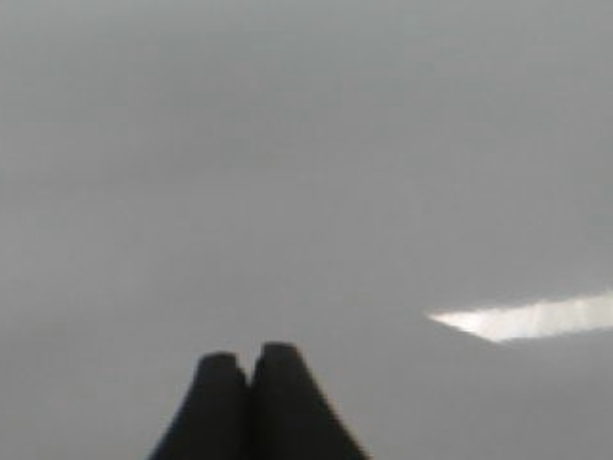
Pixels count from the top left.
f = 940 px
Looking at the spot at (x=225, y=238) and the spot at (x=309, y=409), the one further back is the spot at (x=225, y=238).
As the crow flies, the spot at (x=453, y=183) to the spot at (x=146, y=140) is 6.8 cm.
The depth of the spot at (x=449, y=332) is 21.0 cm.
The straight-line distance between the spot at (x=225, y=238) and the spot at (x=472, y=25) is 7.1 cm.
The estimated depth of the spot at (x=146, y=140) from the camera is 20.7 cm.
